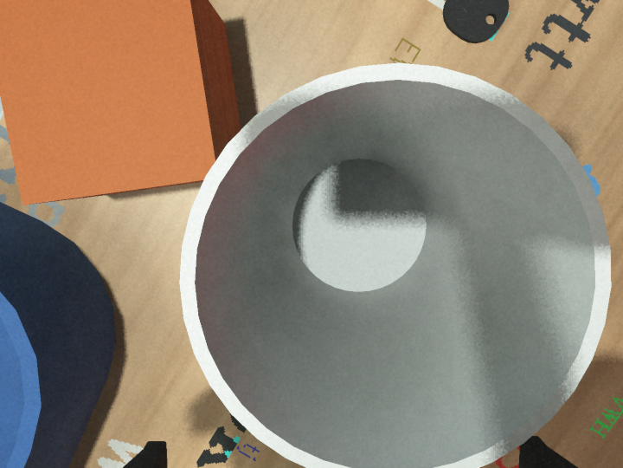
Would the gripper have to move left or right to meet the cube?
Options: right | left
left

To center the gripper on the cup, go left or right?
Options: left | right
right

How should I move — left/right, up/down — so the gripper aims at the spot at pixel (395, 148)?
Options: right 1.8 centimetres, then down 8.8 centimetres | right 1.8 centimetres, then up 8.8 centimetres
right 1.8 centimetres, then up 8.8 centimetres

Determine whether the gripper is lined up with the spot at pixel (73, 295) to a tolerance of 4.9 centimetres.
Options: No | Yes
No

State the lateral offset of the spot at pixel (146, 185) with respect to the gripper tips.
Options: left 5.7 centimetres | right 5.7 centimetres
left 5.7 centimetres

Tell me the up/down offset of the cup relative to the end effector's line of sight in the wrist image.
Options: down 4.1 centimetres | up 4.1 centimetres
up 4.1 centimetres

